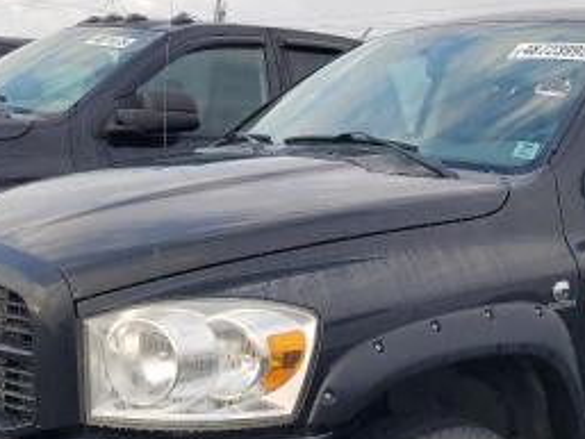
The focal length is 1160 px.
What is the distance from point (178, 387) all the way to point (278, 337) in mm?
239

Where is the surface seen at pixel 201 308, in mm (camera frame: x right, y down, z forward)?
(-196, 195, 2571)

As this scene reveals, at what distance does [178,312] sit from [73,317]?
0.22 metres

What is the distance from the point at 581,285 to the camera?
123 inches

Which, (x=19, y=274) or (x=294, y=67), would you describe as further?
(x=294, y=67)

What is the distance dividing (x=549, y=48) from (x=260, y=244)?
1.45 meters

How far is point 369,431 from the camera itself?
279 centimetres

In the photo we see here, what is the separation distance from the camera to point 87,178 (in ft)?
11.3

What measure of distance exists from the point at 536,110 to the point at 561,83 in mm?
131

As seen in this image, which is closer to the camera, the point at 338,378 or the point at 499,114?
the point at 338,378

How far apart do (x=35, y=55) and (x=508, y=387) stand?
165 inches

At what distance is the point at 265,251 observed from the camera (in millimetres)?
2678

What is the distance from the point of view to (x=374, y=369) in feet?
8.65

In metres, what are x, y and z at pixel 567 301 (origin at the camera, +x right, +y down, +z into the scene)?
(0.75, 0.22, 3.08)

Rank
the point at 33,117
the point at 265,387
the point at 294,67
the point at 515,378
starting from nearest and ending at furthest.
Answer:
the point at 265,387, the point at 515,378, the point at 33,117, the point at 294,67

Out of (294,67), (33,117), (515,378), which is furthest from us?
(294,67)

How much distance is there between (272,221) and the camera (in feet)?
9.07

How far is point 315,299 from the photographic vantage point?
263cm

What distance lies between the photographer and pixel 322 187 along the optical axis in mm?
3060

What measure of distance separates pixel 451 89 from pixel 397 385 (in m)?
1.30

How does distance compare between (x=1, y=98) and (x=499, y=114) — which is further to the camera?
(x=1, y=98)

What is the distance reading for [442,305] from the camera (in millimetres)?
2811

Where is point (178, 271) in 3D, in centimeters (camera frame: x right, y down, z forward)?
(-25, 12, 261)
